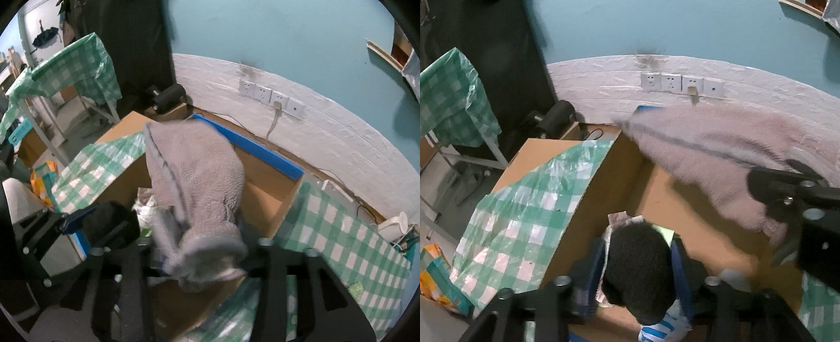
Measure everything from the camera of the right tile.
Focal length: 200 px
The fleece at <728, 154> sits 11.2 cm from the camera.
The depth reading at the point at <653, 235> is 10.6 cm.
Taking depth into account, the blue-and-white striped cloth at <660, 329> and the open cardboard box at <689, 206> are 18.6 cm apart.
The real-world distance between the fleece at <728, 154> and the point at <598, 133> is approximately 99.4 cm.
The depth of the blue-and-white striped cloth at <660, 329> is 15.2 cm.
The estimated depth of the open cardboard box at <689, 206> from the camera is 29.3 cm.
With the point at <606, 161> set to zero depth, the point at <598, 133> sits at 82.1 cm.
